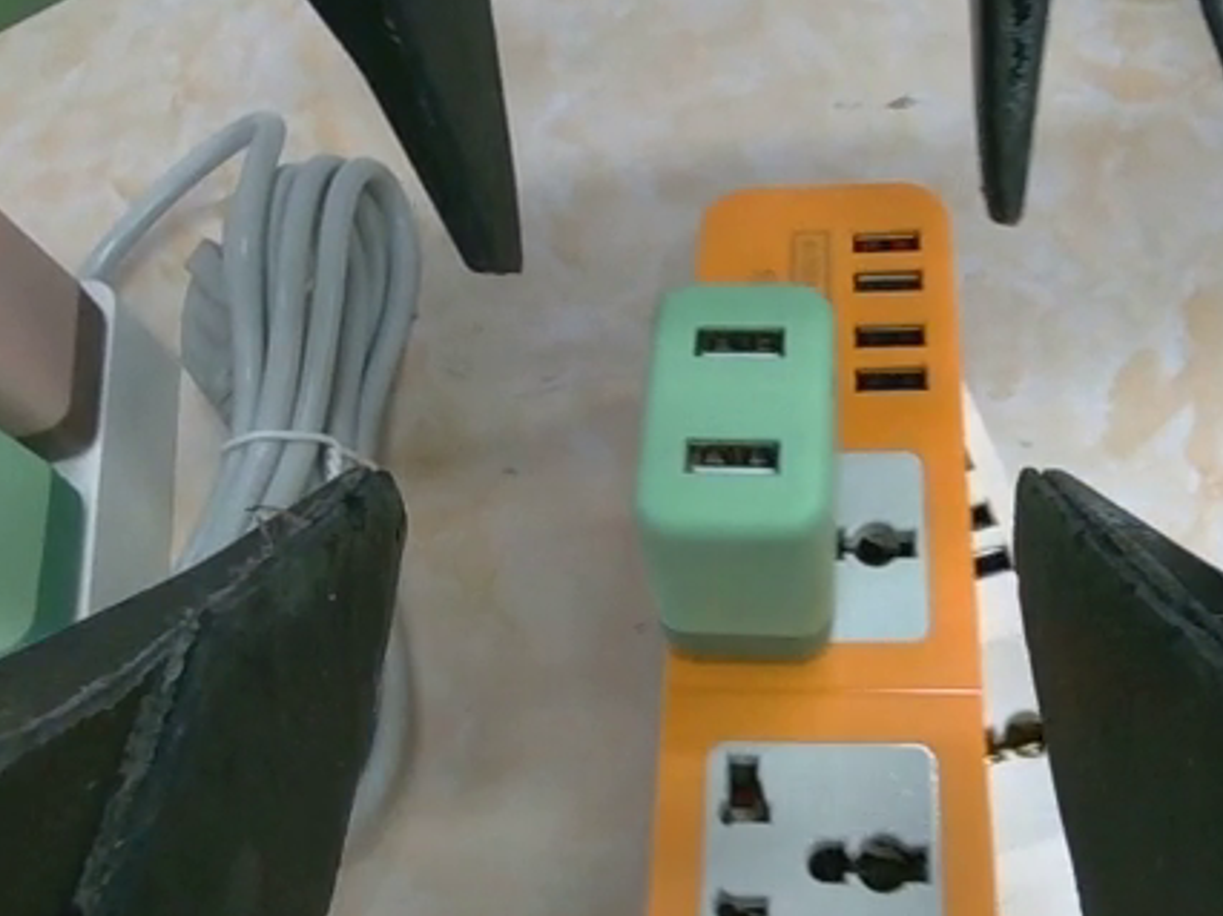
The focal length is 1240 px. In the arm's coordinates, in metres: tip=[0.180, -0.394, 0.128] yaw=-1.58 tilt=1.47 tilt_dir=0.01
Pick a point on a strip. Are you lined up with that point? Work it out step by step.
Strip: at (816, 834)
Where the gripper would land, going straight down: (718, 541)
Gap right in the picture ≈ 0.006 m
Gap up in the picture ≈ -0.026 m
Picture right, in the arm's axes = (cos(yaw), sin(yaw)) = (cos(-1.58), sin(-1.58)) = (-0.009, -1.000)
Picture up, in the arm's axes = (-sin(yaw), cos(yaw)) = (1.000, -0.009)
Move = gap right * picture right + gap up * picture up = 0.006 * (-0.009, -1.000) + (-0.026) * (1.000, -0.009) = (-0.026, -0.006) m
New position = tip + move = (0.180, -0.394) + (-0.026, -0.006) = (0.154, -0.400) m
Length of the move = sqrt((-0.026)^2 + (-0.006)^2) = 0.027 m
Lined up (within 0.02 m)? 0.027 >= 0.02, so no
